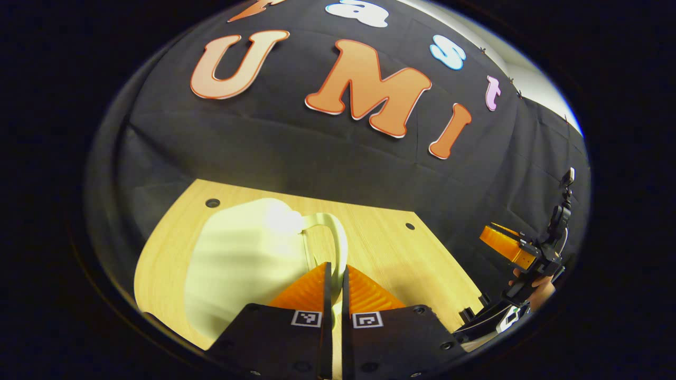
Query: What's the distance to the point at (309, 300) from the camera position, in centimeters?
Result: 8.2
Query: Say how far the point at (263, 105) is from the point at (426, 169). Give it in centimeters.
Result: 70.6
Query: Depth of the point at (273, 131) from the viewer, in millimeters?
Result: 456
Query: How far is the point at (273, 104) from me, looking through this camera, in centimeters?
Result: 39.6
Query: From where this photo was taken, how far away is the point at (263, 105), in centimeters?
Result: 39.1
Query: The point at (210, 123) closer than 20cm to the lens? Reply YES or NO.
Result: NO.
